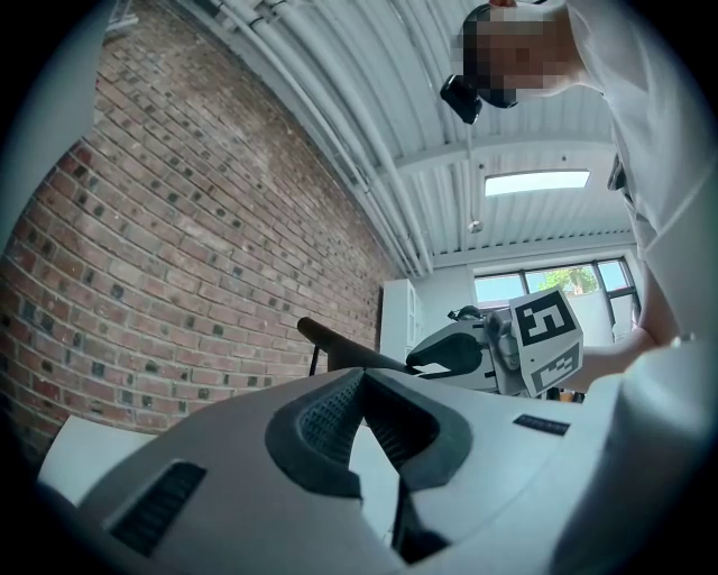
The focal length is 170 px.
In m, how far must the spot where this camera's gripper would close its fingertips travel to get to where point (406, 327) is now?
1.461

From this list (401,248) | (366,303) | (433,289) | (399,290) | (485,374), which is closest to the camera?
(485,374)

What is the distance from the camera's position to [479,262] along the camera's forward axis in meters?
2.509

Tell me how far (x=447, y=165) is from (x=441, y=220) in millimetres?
821

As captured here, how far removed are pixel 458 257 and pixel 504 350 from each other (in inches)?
117.27

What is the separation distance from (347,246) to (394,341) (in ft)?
3.047

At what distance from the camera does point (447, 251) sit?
2732 millimetres

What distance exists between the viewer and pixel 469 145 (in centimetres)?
101.1

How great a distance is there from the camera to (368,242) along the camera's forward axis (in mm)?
1706

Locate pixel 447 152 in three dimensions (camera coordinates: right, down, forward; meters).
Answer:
(0.765, -1.179, 1.175)

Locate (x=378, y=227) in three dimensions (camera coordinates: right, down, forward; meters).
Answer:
(0.212, -0.680, 1.919)

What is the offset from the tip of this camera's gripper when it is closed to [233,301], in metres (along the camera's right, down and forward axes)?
(-0.490, 0.008, 0.448)

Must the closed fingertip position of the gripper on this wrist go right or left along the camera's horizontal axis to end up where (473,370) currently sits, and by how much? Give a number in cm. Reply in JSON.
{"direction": "right", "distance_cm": 11.8}

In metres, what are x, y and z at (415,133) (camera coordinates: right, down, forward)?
(0.501, -1.387, 1.194)

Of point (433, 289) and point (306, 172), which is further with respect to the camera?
point (433, 289)

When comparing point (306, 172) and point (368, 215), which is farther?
point (368, 215)

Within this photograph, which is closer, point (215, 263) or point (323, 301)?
point (215, 263)

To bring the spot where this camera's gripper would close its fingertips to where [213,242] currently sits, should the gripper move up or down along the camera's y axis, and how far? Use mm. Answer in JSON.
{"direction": "up", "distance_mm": 213}

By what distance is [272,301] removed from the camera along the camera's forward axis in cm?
71.1

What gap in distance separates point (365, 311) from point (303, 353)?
28.82 inches

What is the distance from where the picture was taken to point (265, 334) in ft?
2.170

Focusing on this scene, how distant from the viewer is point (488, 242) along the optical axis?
7.701ft

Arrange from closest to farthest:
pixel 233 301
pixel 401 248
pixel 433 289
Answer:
1. pixel 233 301
2. pixel 401 248
3. pixel 433 289

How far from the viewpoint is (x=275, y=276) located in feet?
2.427

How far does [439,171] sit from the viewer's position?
1504 millimetres

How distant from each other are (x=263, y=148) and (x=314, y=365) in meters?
1.035

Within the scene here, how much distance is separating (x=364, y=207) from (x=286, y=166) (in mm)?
972
